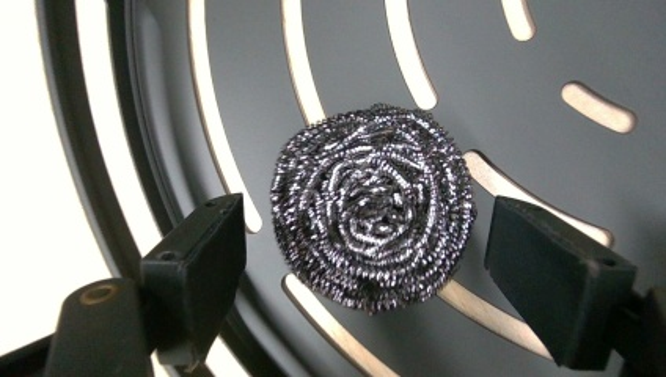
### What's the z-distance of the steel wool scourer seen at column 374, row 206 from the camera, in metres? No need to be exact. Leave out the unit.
0.09

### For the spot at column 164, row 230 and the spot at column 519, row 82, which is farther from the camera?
spot at column 164, row 230

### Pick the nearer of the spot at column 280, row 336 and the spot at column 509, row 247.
spot at column 509, row 247

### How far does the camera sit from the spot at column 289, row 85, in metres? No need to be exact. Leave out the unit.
0.13

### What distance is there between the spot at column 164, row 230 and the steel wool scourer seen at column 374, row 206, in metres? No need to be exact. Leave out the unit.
0.10

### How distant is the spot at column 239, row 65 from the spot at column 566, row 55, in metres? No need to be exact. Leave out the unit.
0.12

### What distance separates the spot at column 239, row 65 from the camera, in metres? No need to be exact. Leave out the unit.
0.14

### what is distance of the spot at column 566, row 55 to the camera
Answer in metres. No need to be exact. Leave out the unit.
0.12

